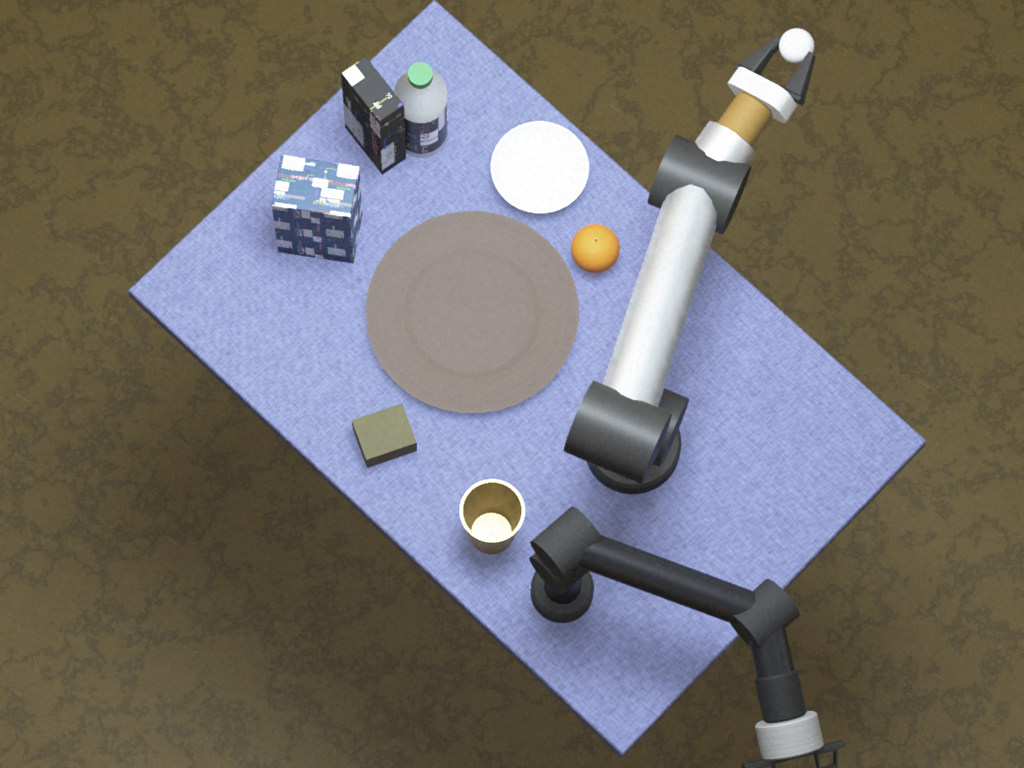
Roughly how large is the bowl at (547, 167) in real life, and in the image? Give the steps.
Actual size ≈ 12.3 cm
Edges: (491, 167), (588, 167)
Size in pixels = 588 - 491 = 97 px
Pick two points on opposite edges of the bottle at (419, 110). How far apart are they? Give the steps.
Actual size ≈ 5.3 cm
Edges: (404, 113), (446, 105)
Size in pixels = sqrt((446 - 404)^2 + (113 - 105)^2) = 43 px
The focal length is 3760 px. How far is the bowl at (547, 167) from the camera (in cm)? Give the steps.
Distance = focal length * actual size / size in pixels = 3760 * 12.3 / 97 = 476.8 cm
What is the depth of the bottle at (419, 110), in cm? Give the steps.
Distance = focal length * actual size / size in pixels = 3760 * 5.3 / 43 = 463.4 cm
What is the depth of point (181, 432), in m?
5.617
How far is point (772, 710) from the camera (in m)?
4.416
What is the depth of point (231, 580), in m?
5.550
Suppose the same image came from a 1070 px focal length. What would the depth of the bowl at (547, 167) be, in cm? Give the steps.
Distance = focal length * actual size / size in pixels = 1070 * 12.3 / 97 = 135.7 cm
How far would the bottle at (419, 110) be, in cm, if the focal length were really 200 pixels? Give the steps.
Distance = focal length * actual size / size in pixels = 200 * 5.3 / 43 = 24.7 cm
